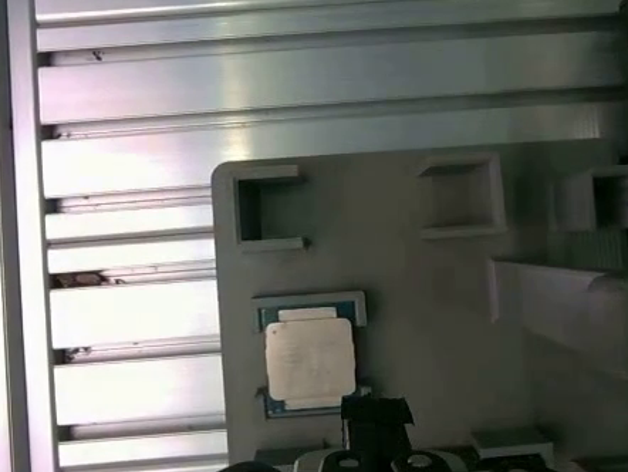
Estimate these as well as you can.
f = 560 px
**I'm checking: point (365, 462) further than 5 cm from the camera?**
yes

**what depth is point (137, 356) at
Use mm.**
304 mm

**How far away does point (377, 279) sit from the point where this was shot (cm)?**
29.3 cm

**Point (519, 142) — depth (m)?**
0.292 m

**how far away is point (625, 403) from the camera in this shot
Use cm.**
29.2 cm

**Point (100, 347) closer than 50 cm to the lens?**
yes

